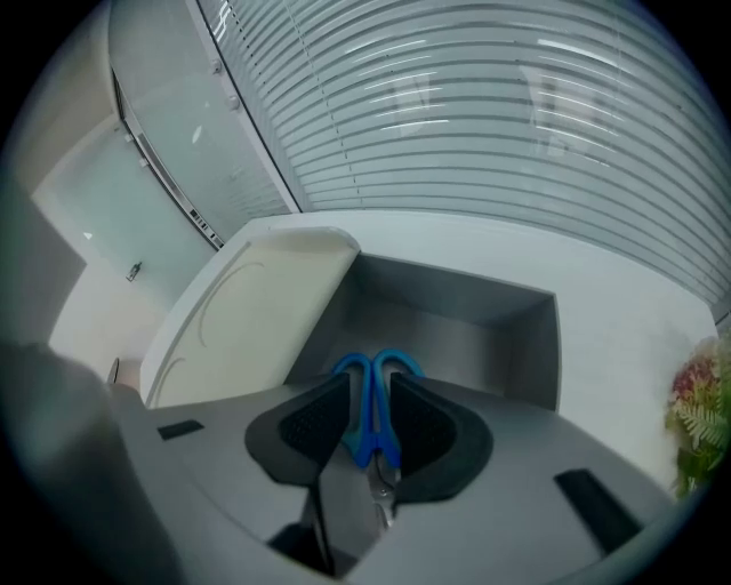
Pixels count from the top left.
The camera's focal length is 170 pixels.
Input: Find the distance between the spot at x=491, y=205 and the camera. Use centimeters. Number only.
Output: 19
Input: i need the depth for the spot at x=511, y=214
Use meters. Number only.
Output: 0.19
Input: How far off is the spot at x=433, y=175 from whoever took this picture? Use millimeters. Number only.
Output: 205
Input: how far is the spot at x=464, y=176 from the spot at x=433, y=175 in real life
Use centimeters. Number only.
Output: 4
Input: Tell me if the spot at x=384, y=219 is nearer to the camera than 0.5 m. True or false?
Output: true
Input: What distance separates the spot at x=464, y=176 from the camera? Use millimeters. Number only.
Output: 185
